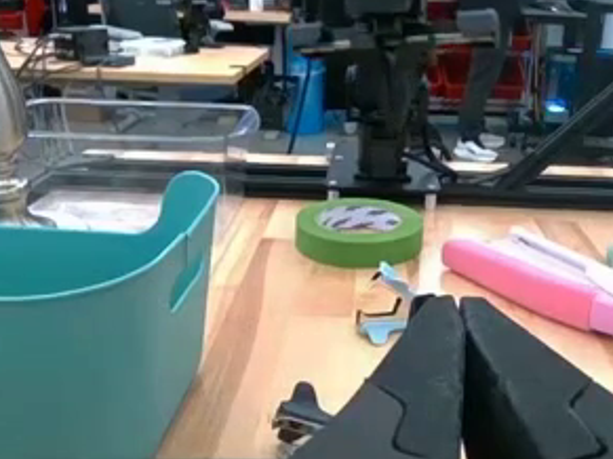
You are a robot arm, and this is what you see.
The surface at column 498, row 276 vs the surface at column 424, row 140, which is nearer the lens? the surface at column 498, row 276
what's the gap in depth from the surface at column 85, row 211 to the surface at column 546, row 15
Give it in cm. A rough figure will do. approximately 270 centimetres
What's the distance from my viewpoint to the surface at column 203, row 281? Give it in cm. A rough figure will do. approximately 40 centimetres
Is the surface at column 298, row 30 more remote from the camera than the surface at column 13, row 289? yes
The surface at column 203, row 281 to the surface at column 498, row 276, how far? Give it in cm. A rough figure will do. approximately 25 centimetres
